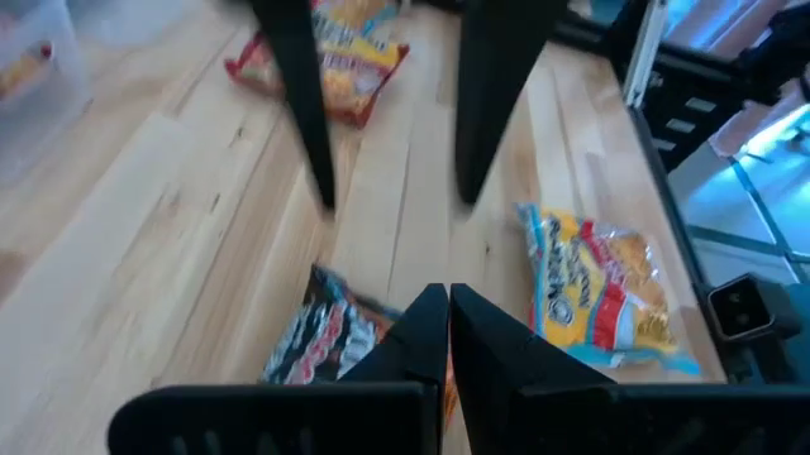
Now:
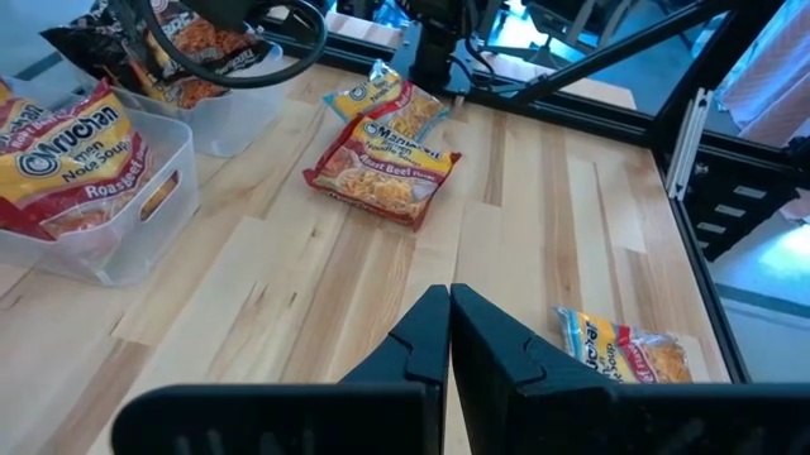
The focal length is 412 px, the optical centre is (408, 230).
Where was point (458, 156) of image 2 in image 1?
[406, 49]
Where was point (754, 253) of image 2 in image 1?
[689, 187]
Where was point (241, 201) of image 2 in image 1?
[147, 96]
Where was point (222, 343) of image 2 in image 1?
[127, 250]
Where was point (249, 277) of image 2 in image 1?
[161, 178]
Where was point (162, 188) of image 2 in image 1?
[22, 60]
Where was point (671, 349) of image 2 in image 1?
[634, 241]
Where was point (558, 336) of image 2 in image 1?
[518, 234]
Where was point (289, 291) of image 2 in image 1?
[211, 192]
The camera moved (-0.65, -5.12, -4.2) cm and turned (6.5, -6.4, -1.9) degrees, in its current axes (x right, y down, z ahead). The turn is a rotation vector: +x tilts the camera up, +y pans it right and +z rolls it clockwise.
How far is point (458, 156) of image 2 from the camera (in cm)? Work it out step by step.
Same point in image 1: (406, 49)
Lens distortion: small
Without the rotation = (406, 49) rotated by (-6.5, 6.4, 1.9) degrees = (456, 102)
Shift in y = 102 - 156 = -54 px
Pixels from centre = 102 - 230 = -128 px
Depth = (focal length * move down - pixels from centre * move ahead) / shift = (412 * (-5.12) - (-128) * (-4.2)) / (-54) = (-2109.44 - 537.6) / (-54) = -2647.04 / (-54) = 49.0 cm
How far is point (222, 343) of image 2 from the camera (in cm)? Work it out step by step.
Same point in image 1: (127, 250)
Lens distortion: small
Without the rotation = (127, 250) rotated by (-6.5, 6.4, 1.9) degrees = (186, 286)
Shift in y = 286 - 343 = -57 px
Pixels from centre = 286 - 230 = 56 px
Depth = (focal length * move down - pixels from centre * move ahead) / shift = (412 * (-5.12) - 56 * (-4.2)) / (-57) = (-2109.44 - (-235.2)) / (-57) = -1874.24 / (-57) = 32.9 cm
